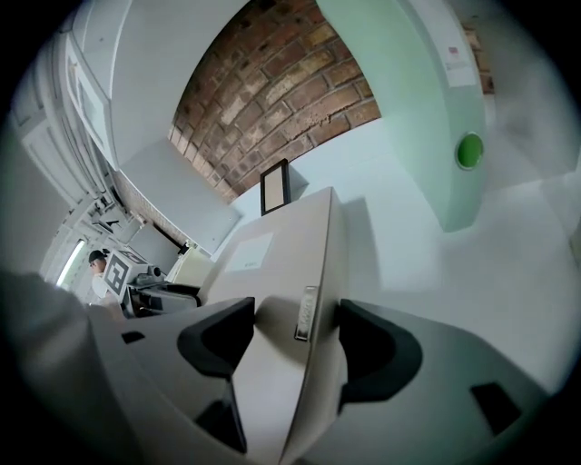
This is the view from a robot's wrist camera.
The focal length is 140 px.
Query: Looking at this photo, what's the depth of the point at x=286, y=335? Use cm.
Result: roughly 7.9cm
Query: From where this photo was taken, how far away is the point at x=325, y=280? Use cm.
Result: roughly 9.4cm
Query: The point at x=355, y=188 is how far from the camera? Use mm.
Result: roughly 261mm
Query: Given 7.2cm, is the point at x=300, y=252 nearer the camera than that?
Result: no
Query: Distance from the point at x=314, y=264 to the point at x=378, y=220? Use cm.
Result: roughly 14.2cm
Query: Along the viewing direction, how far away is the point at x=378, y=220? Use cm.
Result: roughly 18.2cm
